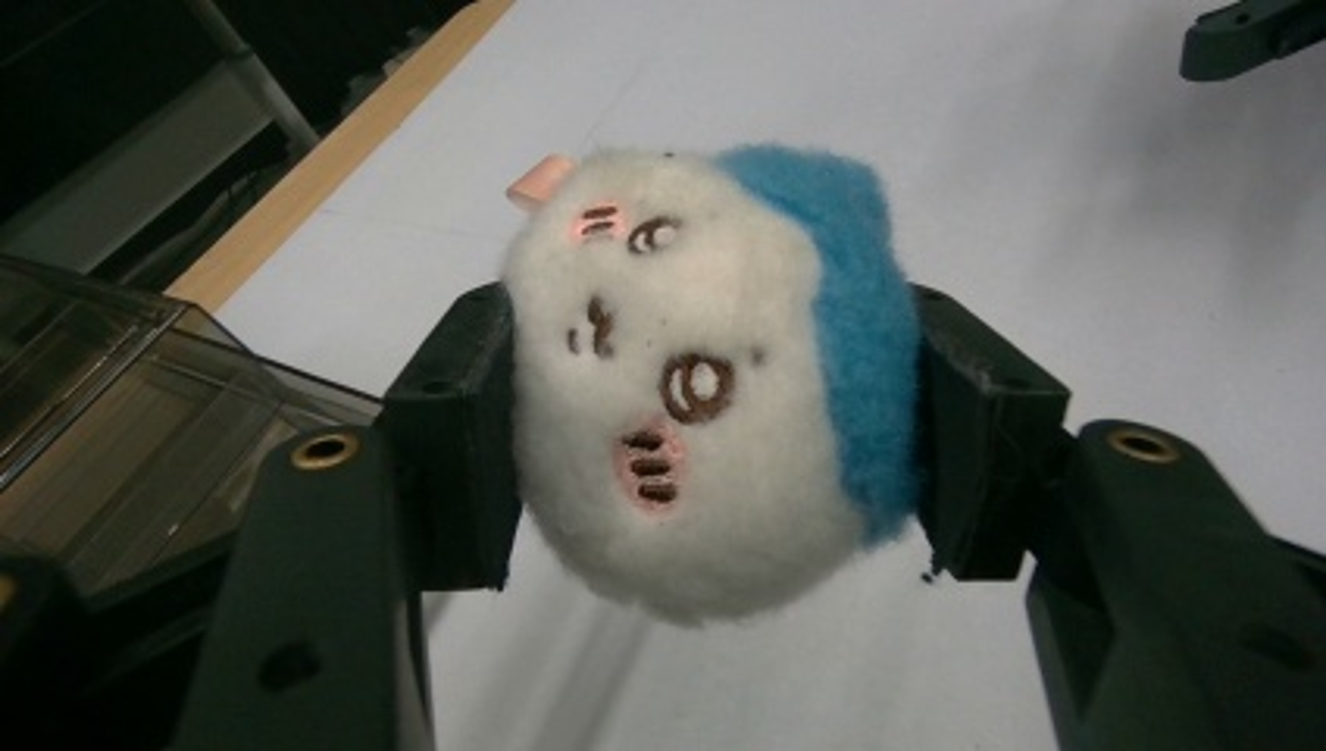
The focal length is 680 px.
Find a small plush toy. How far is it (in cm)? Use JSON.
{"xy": [720, 333], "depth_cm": 7.5}
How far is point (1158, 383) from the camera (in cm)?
21.3
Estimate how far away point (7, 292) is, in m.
0.229
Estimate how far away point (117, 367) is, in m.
0.178
